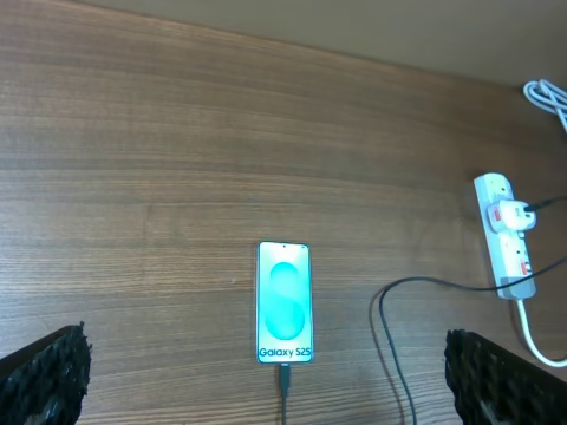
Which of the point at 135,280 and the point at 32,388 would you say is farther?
the point at 135,280

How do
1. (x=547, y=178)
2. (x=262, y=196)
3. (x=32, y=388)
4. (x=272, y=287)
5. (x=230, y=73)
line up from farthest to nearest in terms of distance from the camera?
1. (x=547, y=178)
2. (x=230, y=73)
3. (x=262, y=196)
4. (x=272, y=287)
5. (x=32, y=388)

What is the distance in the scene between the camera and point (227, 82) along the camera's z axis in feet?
1.806

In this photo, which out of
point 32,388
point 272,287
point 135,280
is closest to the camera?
point 32,388

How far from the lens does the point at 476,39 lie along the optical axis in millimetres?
654

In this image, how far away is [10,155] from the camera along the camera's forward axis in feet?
1.374

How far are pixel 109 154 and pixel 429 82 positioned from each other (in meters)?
0.564

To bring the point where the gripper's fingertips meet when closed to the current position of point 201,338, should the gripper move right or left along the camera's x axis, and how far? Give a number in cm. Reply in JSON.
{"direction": "left", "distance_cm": 9.0}

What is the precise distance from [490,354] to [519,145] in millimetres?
793

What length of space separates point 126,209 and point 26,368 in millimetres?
400

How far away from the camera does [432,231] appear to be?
0.598 meters

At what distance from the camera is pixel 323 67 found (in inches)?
24.58

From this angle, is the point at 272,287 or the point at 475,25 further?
the point at 475,25

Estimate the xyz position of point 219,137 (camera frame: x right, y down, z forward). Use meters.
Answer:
(-0.088, -0.102, 0.518)

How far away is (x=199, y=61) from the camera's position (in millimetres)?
544

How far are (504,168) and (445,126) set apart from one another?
0.139 meters

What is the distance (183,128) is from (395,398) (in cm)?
44.6

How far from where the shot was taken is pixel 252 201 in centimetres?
50.6

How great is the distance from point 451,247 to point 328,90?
0.314 m

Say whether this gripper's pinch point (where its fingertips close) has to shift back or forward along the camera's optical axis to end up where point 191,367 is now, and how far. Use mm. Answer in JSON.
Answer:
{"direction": "forward", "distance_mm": 323}

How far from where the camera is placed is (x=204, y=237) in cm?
46.8

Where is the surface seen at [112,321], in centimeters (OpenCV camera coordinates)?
(-18.3, 11.7, 40.4)

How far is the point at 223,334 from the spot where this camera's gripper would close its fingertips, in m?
0.368

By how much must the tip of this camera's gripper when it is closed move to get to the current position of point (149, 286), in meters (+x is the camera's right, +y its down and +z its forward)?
(-0.149, 0.049, 0.333)

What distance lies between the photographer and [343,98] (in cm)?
61.8

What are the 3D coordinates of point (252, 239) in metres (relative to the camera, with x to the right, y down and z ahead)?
(-0.041, 0.034, 0.490)

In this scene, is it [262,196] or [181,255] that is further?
[262,196]
